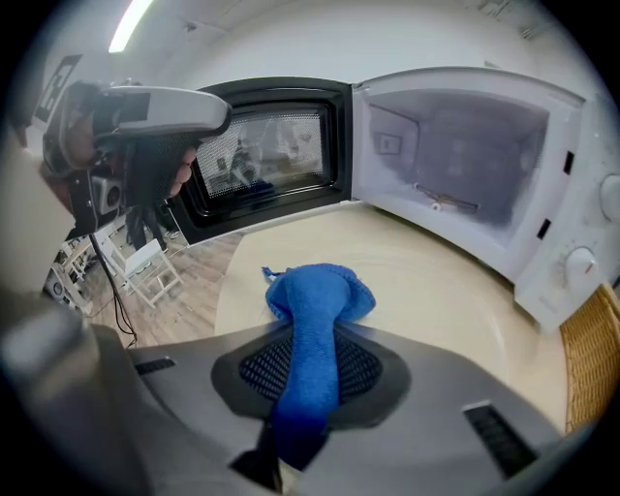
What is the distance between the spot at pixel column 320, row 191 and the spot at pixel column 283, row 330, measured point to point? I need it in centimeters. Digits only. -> 25.9
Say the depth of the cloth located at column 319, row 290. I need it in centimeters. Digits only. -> 10.1
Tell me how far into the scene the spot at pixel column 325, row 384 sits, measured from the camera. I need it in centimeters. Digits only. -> 6.8
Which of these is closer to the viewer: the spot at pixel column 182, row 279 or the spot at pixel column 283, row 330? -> spot at pixel column 283, row 330
